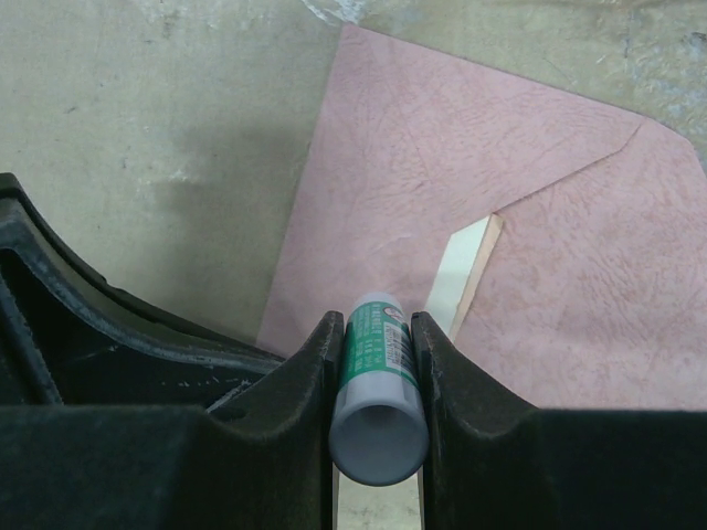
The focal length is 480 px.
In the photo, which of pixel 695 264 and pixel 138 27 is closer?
pixel 695 264

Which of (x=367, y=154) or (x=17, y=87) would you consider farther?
(x=17, y=87)

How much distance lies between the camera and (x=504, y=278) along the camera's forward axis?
180 millimetres

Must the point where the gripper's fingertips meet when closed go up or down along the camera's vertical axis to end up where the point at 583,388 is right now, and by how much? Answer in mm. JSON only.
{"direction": "down", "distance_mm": 20}

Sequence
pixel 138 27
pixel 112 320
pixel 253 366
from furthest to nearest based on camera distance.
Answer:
1. pixel 138 27
2. pixel 253 366
3. pixel 112 320

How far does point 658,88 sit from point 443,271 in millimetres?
98

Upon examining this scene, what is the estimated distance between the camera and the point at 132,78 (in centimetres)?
19.1

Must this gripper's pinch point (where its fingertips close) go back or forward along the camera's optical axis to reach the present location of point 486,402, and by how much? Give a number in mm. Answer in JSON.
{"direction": "back", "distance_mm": 63}

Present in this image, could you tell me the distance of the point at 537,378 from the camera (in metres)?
0.185

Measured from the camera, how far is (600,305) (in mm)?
175

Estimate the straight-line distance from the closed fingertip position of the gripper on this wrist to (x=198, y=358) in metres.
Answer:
0.054

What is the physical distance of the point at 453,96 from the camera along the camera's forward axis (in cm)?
17.1

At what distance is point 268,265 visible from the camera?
0.196 m

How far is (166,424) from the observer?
0.122 feet

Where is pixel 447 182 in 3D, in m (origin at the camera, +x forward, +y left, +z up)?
(0.177, -0.035, 0.030)

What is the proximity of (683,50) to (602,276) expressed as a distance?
0.266 feet

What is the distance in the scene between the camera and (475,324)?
0.609 feet

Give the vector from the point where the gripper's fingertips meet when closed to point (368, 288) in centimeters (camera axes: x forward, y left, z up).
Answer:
(4.3, 0.2, 1.9)

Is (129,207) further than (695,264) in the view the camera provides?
Yes

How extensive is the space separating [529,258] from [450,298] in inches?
1.32

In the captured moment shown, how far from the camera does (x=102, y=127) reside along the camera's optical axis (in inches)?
7.77

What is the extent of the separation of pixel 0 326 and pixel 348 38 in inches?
5.43

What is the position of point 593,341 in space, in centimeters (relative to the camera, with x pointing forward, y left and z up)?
(17.8, -9.3, -3.0)

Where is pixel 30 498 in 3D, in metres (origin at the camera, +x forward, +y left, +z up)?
(0.032, 0.021, -0.015)

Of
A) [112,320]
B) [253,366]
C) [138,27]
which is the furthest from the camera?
[138,27]

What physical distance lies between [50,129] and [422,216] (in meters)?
0.155
